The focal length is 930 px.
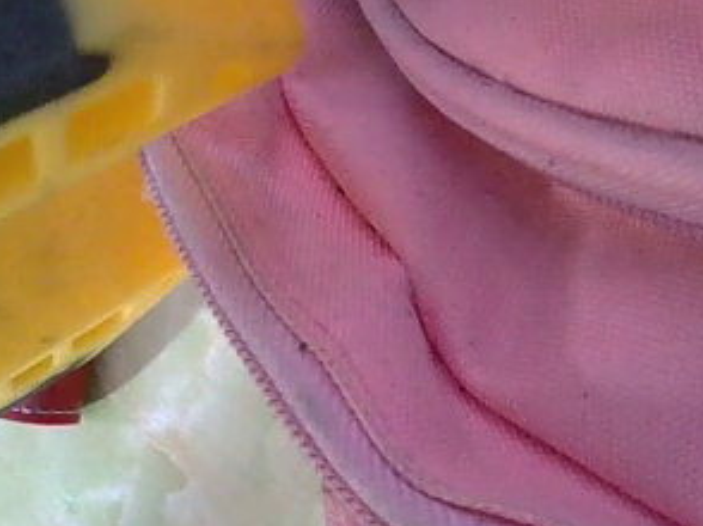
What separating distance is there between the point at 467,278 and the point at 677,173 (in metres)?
0.030

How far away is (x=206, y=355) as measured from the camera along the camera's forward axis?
0.204 m

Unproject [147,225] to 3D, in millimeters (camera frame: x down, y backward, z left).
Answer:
(-6, -159, 33)

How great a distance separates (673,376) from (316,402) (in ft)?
0.136

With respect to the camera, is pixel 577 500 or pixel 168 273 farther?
pixel 168 273

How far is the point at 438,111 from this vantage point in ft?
0.398

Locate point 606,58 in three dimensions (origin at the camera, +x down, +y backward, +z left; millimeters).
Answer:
(-22, -98, -27)

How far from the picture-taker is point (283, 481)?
18.7cm

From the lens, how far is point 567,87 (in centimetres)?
10.1

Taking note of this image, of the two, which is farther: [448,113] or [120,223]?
[120,223]

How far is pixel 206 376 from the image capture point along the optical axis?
0.667 ft

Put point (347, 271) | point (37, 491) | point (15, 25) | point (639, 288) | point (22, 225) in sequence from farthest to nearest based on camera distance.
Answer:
point (37, 491) > point (22, 225) > point (347, 271) > point (639, 288) > point (15, 25)

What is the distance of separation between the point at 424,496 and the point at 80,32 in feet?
0.167

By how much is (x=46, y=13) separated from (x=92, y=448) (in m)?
0.164

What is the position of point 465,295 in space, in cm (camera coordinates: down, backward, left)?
(0.4, -11.0, -1.4)

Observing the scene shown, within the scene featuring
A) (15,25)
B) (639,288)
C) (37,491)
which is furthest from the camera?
(37,491)

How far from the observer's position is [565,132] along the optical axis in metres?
0.100

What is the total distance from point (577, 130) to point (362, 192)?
0.106ft

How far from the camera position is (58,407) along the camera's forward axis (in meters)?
0.220

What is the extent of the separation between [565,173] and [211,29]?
0.040m

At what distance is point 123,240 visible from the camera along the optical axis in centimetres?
15.7

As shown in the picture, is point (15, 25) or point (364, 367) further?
point (364, 367)

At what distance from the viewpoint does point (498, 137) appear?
108 millimetres
